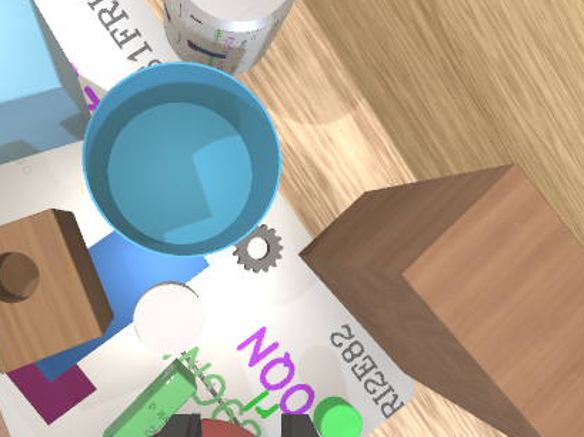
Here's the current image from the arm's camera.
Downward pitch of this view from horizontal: 79 deg
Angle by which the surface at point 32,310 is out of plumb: 90 deg
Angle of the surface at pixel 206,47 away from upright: 0 deg
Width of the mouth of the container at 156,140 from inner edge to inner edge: 10.4 cm
